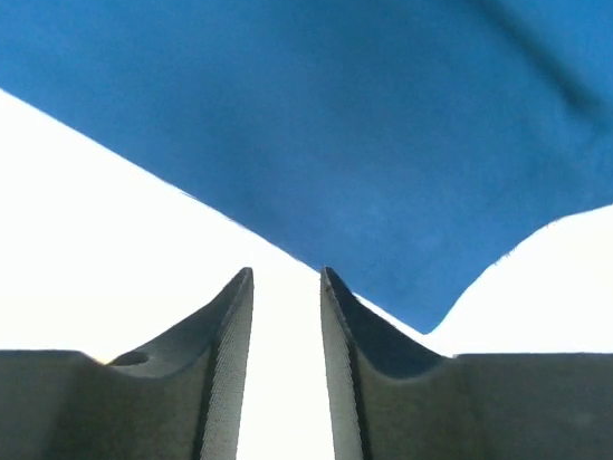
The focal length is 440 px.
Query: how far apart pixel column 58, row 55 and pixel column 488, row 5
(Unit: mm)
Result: Straight line: 166 mm.
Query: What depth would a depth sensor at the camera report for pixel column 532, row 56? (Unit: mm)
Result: Somewhere near 164 mm.
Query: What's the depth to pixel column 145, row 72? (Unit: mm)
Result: The camera is 173 mm from pixel column 145, row 72.
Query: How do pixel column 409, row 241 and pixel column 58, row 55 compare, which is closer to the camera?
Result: That would be pixel column 58, row 55.
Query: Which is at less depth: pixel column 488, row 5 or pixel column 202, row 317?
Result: Pixel column 202, row 317 is nearer.
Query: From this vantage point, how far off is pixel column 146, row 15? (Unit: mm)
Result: 161 mm from the camera.
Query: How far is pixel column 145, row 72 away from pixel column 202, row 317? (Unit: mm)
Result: My estimate is 119 mm.
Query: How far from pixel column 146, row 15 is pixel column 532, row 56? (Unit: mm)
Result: Close to 146 mm.
